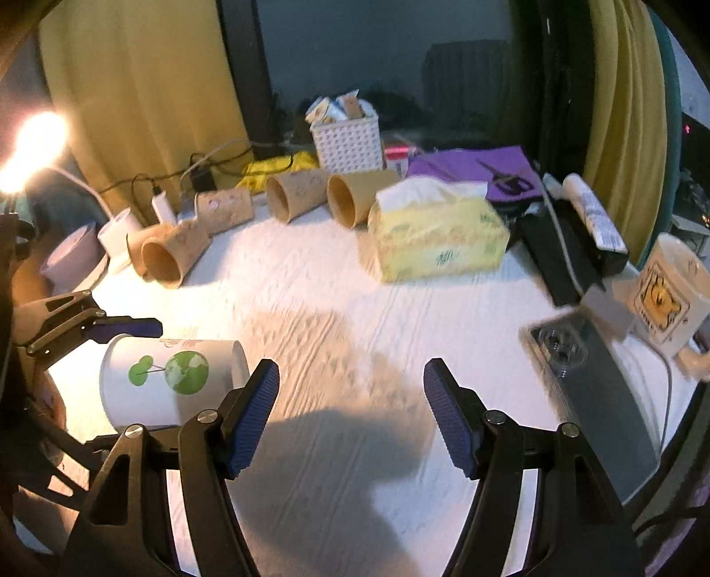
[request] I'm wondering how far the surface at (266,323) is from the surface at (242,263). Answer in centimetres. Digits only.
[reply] 11.5
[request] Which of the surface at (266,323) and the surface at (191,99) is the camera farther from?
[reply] surface at (191,99)
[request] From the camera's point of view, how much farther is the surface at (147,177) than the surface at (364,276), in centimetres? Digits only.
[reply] 9.2
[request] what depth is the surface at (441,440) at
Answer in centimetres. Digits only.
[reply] 14.5
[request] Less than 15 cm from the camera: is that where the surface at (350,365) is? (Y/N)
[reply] N.
